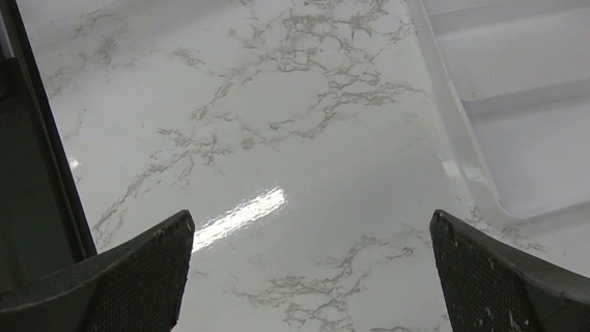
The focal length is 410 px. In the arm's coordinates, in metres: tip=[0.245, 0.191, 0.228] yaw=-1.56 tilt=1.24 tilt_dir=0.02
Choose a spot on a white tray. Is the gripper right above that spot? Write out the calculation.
White tray: pixel (539, 76)
Where the gripper would land: (321, 282)
Offset right in the picture ≈ 0.223 m
Offset up in the picture ≈ 0.196 m
Picture right, in the arm's axes = (cos(yaw), sin(yaw)) = (cos(-1.56), sin(-1.56)) = (0.011, -1.000)
Picture up, in the arm's axes = (-sin(yaw), cos(yaw)) = (1.000, 0.011)
Move = offset right · picture right + offset up · picture up = 0.223 · (0.011, -1.000) + 0.196 · (1.000, 0.011) = (0.198, -0.221) m
Goal = tip + move = (0.245, 0.191) + (0.198, -0.221) = (0.443, -0.030) m
Distance to move = √(0.198² + (-0.221)²) = 0.297 m
Lined up (within 0.02 m)? 0.297 ≥ 0.02, so no
